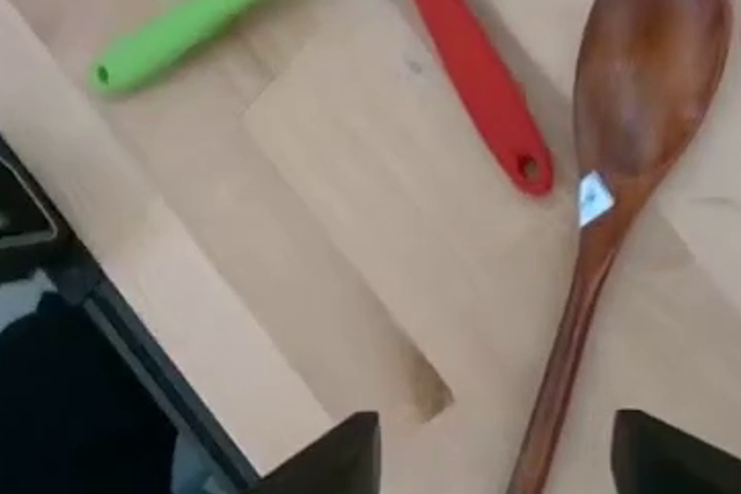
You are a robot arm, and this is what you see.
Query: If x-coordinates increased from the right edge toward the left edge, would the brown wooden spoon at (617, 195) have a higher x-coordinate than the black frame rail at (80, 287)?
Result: no
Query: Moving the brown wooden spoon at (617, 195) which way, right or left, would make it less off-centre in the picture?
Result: left
